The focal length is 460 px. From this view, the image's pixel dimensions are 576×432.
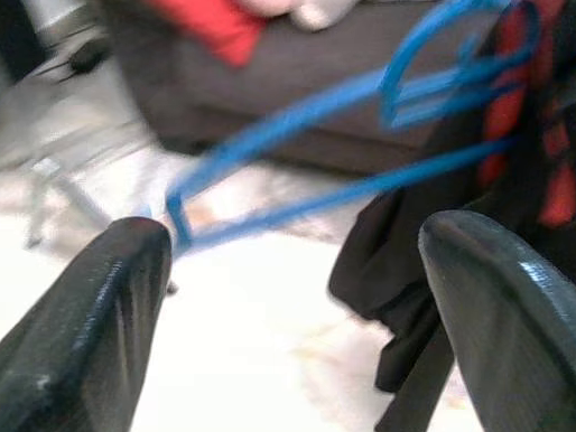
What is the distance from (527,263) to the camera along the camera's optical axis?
2.93 inches

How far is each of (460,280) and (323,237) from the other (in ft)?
3.295

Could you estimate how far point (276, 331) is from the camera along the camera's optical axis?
928mm

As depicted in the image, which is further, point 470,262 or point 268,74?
point 268,74

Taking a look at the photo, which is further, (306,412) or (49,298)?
(306,412)

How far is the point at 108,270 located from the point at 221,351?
2.863 feet

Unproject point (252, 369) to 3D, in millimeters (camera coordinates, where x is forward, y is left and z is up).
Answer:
(875, 69, -298)

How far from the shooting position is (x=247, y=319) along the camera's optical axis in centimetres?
94.4

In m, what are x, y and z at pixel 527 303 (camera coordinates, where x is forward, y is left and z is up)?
(0.068, -0.035, -0.013)

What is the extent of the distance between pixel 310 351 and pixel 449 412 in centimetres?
27.4

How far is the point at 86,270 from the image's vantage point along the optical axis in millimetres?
70

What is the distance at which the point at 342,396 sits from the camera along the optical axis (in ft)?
2.793

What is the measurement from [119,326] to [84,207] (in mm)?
864

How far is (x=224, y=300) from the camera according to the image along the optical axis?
3.184 ft

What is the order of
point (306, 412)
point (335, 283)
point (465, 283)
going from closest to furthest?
point (465, 283)
point (335, 283)
point (306, 412)

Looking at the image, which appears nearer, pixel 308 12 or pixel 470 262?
pixel 470 262

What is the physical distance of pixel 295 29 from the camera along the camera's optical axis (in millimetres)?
946

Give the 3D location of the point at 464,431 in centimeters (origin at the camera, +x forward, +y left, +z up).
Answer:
(82.1, -31.5, -38.6)

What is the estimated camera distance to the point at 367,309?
22.57 inches

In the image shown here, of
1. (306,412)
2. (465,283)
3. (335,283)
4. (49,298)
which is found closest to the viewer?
(49,298)

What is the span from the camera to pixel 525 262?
75 mm

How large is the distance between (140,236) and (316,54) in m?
0.921

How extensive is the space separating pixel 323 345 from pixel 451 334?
0.854 m
